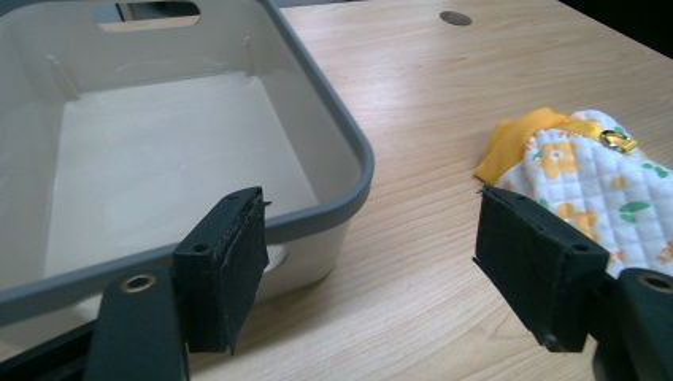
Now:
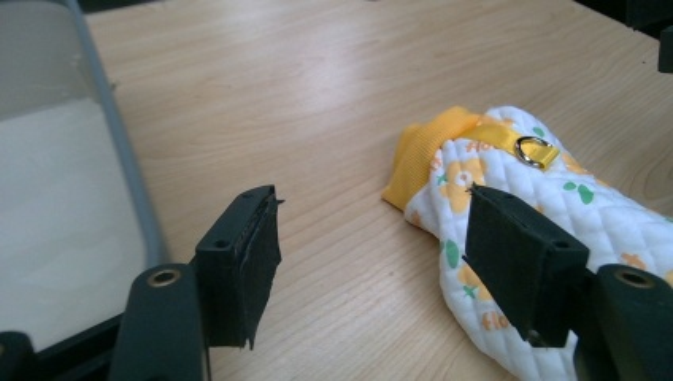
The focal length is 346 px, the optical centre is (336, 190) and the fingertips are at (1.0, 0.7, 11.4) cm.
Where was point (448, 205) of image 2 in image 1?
[542, 173]
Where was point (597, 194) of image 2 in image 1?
[670, 173]
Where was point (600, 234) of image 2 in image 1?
[672, 199]
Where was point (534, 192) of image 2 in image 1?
[616, 168]
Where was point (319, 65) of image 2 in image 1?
[418, 71]
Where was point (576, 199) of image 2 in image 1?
[653, 174]
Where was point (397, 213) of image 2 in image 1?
[487, 186]
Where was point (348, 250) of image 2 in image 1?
[447, 207]
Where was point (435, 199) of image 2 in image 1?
[530, 169]
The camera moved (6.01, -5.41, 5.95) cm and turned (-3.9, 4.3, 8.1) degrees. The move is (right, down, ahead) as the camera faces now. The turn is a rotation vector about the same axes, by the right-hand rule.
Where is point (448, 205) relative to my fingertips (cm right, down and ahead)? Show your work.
In image 1: (542, 173)
Lens distortion: small
Corrected for the turn = (542, 173) rotated by (3.9, -4.3, -8.1) degrees = (504, 124)
Shift in y = 124 − 205 = -81 px
Pixels from centre = 124 − 190 = -66 px
Depth = (focal length × move down − pixels from centre × move ahead) ÷ shift = (346 × (-5.41) − (-66) × 5.95) ÷ (-81) = (-1871.86 − (-392.7)) ÷ (-81) = -1479.16 ÷ (-81) = 18.3 cm
Right of the camera = (x − centre x) × depth ÷ focal length = (448 − 336) × 18.3 ÷ 346 = 5.9 cm
Down from the camera = (y − centre y) × depth ÷ focal length = (205 − 190) × 18.3 ÷ 346 = 0.8 cm
Offset = (right, down, depth) − fingertips = (5.9, 0.8, 18.3) − (1.0, 0.7, 11.4) = (4.9, 0.1, 6.9) cm
Between the fingers? no
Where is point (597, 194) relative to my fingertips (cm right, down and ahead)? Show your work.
In image 1: (670, 173)
Lens distortion: small
Corrected for the turn = (670, 173) rotated by (3.9, -4.3, -8.1) degrees = (619, 109)
Shift in y = 109 − 194 = -85 px
Pixels from centre = 109 − 190 = -81 px
Depth = (focal length × move down − pixels from centre × move ahead) ÷ shift = (346 × (-5.41) − (-81) × 5.95) ÷ (-85) = (-1871.86 − (-481.95)) ÷ (-85) = -1389.91 ÷ (-85) = 16.4 cm
Right of the camera = (x − centre x) × depth ÷ focal length = (597 − 336) × 16.4 ÷ 346 = 12.4 cm
Down from the camera = (y − centre y) × depth ÷ focal length = (194 − 190) × 16.4 ÷ 346 = 0.2 cm
Offset = (right, down, depth) − fingertips = (12.4, 0.2, 16.4) − (1.0, 0.7, 11.4) = (11.4, -0.5, 5.0) cm
Between the fingers? no
